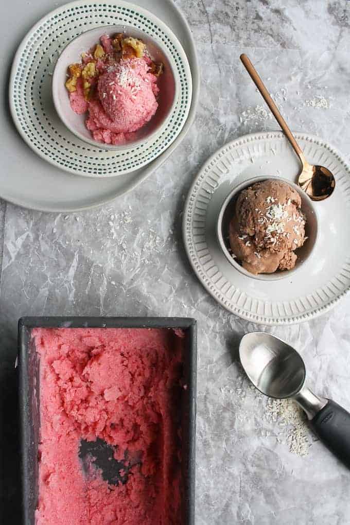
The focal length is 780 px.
Depth estimate for the white ceramic dish seen at (163,84), please. Reply in plain English.
Answer:
That's 60.5 centimetres.
Depth estimate for pixel (151,371), please. Reply in plain English.
Answer:
That's 62.8 centimetres.
Depth estimate for the gold spoon seen at (308,172), please. Reply in plain English.
Answer:
That's 63.9 centimetres.
Depth estimate for the crumbly pink frozen dessert seen at (115,88), please. Reply in plain English.
Answer:
That's 58.2 centimetres.
Depth estimate for the bowl of chocolate ice cream seen at (267,228), please. Reply in plain English.
Answer:
That's 59.4 centimetres.
Depth estimate for the small white bowl with pink ice cream seen at (115,88), please. Reply in plain English.
Answer:
That's 58.2 centimetres.
